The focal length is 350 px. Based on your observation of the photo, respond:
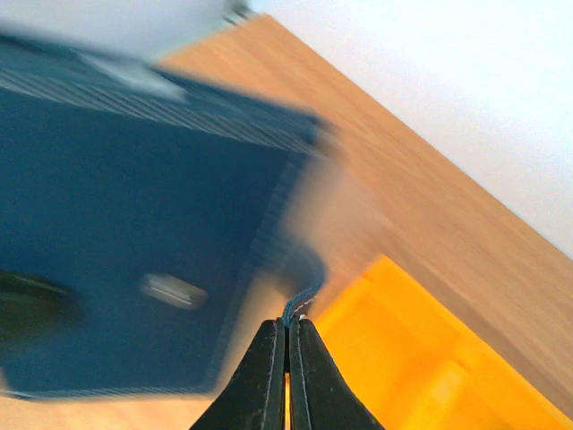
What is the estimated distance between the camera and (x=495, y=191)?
51.4 cm

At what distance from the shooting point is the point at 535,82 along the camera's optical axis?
0.40 metres

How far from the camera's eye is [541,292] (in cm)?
45.7

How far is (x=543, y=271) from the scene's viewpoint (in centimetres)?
47.2

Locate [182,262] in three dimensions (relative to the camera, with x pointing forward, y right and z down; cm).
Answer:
(9.2, -2.7, 1.3)

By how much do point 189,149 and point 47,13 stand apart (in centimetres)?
54.9

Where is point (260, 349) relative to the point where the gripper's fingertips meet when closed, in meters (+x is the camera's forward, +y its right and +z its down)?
(-0.022, -0.006, -0.005)

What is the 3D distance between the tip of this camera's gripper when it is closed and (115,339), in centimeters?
5.2

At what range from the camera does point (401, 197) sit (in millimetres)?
496

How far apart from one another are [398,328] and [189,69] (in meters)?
0.48

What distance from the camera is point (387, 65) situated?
0.53 m

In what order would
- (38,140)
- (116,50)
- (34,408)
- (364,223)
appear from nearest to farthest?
1. (38,140)
2. (34,408)
3. (364,223)
4. (116,50)

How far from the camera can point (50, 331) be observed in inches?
3.49

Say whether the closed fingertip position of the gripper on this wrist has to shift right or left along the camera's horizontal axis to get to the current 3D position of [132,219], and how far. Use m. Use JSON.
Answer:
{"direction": "left", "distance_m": 0.036}

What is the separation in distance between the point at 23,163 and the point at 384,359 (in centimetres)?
39.9

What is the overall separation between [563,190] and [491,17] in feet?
0.76

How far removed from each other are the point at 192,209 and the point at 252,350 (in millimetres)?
35

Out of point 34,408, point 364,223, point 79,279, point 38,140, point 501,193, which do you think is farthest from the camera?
point 501,193

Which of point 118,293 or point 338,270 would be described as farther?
point 338,270

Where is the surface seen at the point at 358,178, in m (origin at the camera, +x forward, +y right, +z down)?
(0.501, 0.106, -0.048)

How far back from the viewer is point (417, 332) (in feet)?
1.29

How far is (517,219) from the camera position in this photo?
19.95 inches

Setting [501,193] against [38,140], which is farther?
[501,193]

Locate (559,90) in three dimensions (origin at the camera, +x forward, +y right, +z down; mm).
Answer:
(386, 305, -136)

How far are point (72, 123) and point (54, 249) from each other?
0.03m

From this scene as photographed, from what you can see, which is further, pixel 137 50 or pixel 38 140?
pixel 137 50

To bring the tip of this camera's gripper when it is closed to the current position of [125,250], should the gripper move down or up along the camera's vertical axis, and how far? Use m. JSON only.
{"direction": "up", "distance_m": 0.024}
